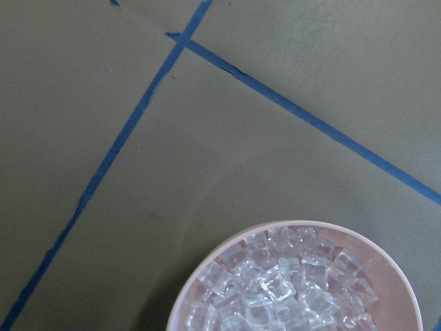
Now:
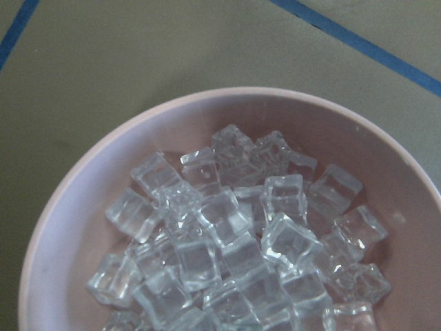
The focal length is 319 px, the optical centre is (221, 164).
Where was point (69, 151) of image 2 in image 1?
[159, 222]
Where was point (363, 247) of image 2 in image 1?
[362, 304]
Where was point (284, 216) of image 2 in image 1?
[315, 286]
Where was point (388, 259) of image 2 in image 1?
[377, 312]
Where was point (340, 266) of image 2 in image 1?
[347, 317]
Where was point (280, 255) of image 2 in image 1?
[311, 310]
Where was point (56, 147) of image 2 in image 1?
[150, 219]
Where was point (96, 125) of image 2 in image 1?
[179, 204]
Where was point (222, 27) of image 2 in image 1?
[270, 138]
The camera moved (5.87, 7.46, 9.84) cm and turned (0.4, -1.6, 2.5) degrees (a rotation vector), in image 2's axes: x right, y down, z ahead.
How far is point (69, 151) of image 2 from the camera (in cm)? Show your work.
Same point in image 1: (159, 222)
Lens distortion: small
With the camera's turn undone = (159, 222) rotated by (-0.4, 1.6, -2.5) degrees = (171, 226)
Parallax in x = 171 - 69 = 102 px
Pixels from centre = 171 - 221 = -50 px
Depth = (focal length * move right - pixels from centre * move ahead) / parallax = (319 * 5.87 - (-50) * 9.84) / 102 = (1872.53 - (-492)) / 102 = 2364.53 / 102 = 23.2 cm
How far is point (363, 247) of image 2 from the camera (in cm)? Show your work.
Same point in image 1: (362, 304)
Lens distortion: small
With the camera's turn undone = (362, 304) rotated by (-0.4, 1.6, -2.5) degrees = (379, 302)
Parallax in y = 302 - 247 = 55 px
Pixels from centre = 302 - 164 = 138 px
Depth = (focal length * move down - pixels from centre * move ahead) / parallax = (319 * 7.46 - 138 * 9.84) / 55 = (2379.74 - 1357.92) / 55 = 1021.82 / 55 = 18.6 cm
